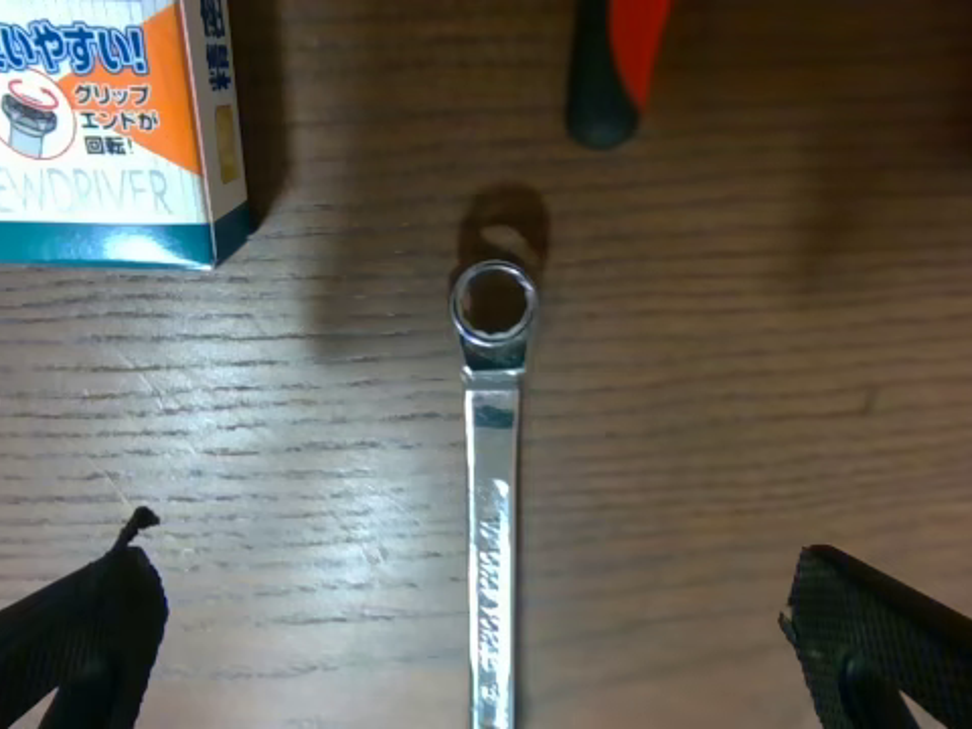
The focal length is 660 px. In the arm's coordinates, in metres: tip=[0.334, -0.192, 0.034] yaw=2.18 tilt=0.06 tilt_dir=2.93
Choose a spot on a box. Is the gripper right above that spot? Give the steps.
Box: at (37, 142)
Spot straight below the gripper: (461, 453)
Offset right in the picture ≈ -0.059 m
Offset up in the picture ≈ 0.062 m
Picture right, in the arm's axes = (cos(yaw), sin(yaw)) = (cos(2.18), sin(2.18)) = (-0.572, 0.820)
Picture up, in the arm's axes = (-sin(yaw), cos(yaw)) = (-0.820, -0.572)
Move = offset right × picture right + offset up × picture up = -0.059 × (-0.572, 0.820) + 0.062 × (-0.820, -0.572) = (-0.017, -0.084) m
Goal = tip + move = (0.334, -0.192) + (-0.017, -0.084) = (0.317, -0.276) m
Length of the move = √((-0.017)² + (-0.084)²) = 0.086 m
Lined up (within 0.02 m)? 0.086 ≥ 0.02, so no
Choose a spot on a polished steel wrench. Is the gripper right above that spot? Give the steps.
Polished steel wrench: at (491, 347)
Spot straight below the gripper: (461, 453)
Offset right in the picture ≈ 0.005 m
Offset up in the picture ≈ 0.027 m
Picture right, in the arm's axes = (cos(yaw), sin(yaw)) = (cos(2.18), sin(2.18)) = (-0.572, 0.820)
Picture up, in the arm's axes = (-sin(yaw), cos(yaw)) = (-0.820, -0.572)
Move = offset right × picture right + offset up × picture up = 0.005 × (-0.572, 0.820) + 0.027 × (-0.820, -0.572) = (-0.025, -0.011) m
Goal = tip + move = (0.334, -0.192) + (-0.025, -0.011) = (0.309, -0.203) m
Length of the move = √((-0.025)² + (-0.011)²) = 0.027 m
Lined up (within 0.02 m)? 0.027 ≥ 0.02, so no
